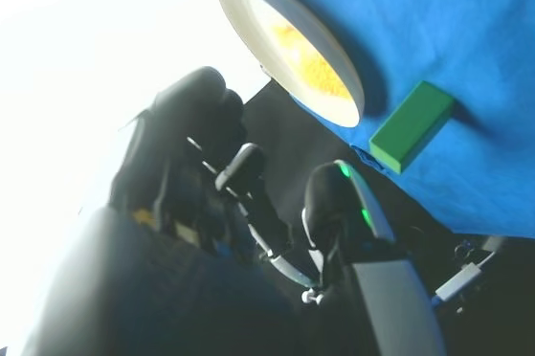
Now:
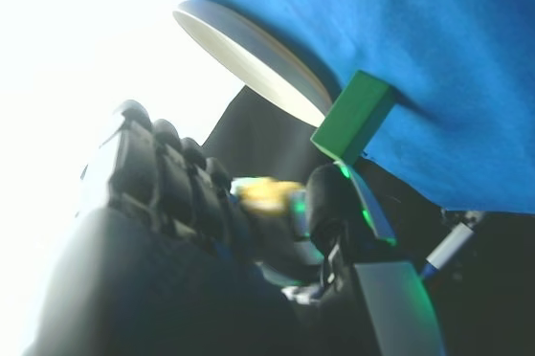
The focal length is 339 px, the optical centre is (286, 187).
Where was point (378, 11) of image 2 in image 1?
[482, 23]
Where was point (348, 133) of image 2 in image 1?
[409, 138]
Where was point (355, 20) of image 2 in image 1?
[448, 30]
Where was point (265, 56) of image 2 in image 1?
[328, 55]
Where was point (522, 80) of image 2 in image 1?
out of view
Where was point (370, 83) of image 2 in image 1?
[435, 94]
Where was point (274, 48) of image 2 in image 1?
[337, 49]
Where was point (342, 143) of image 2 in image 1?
[402, 146]
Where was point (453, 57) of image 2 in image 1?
out of view
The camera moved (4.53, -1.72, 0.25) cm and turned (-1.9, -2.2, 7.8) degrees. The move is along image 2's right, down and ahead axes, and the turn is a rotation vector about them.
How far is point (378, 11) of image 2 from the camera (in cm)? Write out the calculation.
Same point in image 1: (482, 23)
Lens distortion: too large to triangulate
Estimated depth ~ 13.8 cm
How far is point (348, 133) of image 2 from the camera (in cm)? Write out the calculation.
Same point in image 1: (409, 138)
Lens distortion: small
Without the rotation = (409, 138) rotated by (1.9, 2.2, -7.8) degrees = (416, 108)
Shift in x = 416 - 348 = 68 px
Pixels from centre = 416 - 286 = 130 px
Depth = (focal length * move right - pixels from centre * move ahead) / shift = (339 * 4.53 - 130 * 0.25) / 68 = (1535.67 - 32.5) / 68 = 1503.17 / 68 = 22.1 cm
